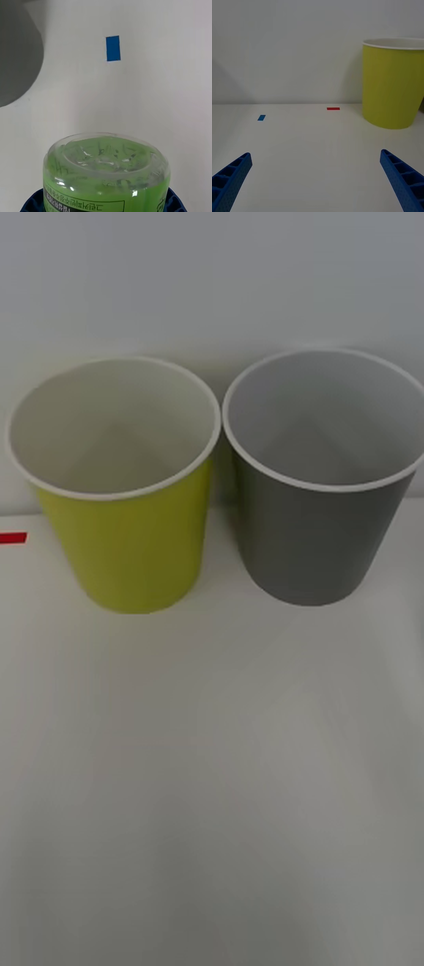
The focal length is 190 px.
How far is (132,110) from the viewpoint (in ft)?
0.831

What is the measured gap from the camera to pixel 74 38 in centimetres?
28.8

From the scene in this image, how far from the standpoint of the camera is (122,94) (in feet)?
0.852

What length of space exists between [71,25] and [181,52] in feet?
0.529

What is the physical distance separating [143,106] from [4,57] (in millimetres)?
172

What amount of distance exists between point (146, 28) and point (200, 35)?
0.235 ft

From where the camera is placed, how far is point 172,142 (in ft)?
0.782

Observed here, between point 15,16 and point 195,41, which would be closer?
point 15,16

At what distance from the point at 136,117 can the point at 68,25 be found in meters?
0.170

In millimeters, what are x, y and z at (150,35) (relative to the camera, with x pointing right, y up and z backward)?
(61, 96, -277)

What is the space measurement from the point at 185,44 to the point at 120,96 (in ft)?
0.366

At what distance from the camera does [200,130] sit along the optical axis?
23.9 centimetres

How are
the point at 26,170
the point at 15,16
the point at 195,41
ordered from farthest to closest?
the point at 195,41
the point at 26,170
the point at 15,16

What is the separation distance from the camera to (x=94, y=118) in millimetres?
256

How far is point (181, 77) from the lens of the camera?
0.258m

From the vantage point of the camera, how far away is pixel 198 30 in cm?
27.2

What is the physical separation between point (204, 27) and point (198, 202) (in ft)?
0.739

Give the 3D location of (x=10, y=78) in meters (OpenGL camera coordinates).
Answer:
(-0.115, 0.032, -0.232)

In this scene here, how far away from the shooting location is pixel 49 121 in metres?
0.261

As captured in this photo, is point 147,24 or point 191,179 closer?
point 191,179

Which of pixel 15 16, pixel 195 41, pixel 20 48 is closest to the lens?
pixel 15 16

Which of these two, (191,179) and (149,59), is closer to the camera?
(191,179)

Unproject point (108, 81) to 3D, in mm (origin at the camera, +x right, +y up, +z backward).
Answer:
(2, 33, -267)
